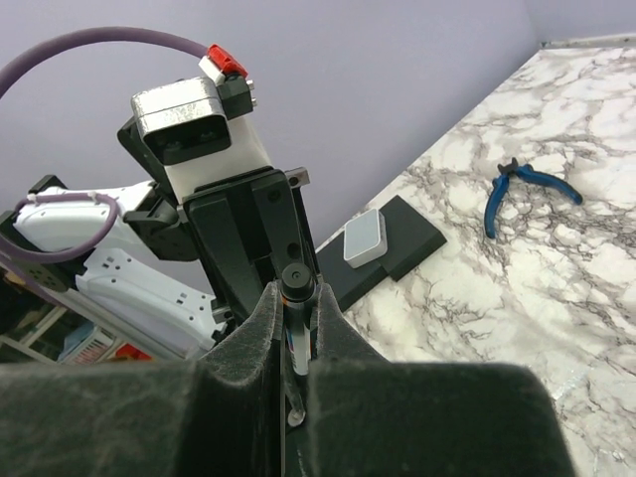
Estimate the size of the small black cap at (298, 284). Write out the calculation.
Physical size ≈ 1.1 cm
Edge pixels: (298, 263), (298, 301)
Size in pixels = 301 - 263 = 38 px
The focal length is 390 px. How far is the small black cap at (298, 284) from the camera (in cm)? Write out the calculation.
Distance = focal length * physical size / size in pixels = 390 * 1.1 / 38 = 11.3 cm
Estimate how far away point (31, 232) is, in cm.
41.8
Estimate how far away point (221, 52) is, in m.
0.207
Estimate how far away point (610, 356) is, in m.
0.352
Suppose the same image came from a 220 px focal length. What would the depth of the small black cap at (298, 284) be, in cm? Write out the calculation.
Distance = focal length * physical size / size in pixels = 220 * 1.1 / 38 = 6.4 cm
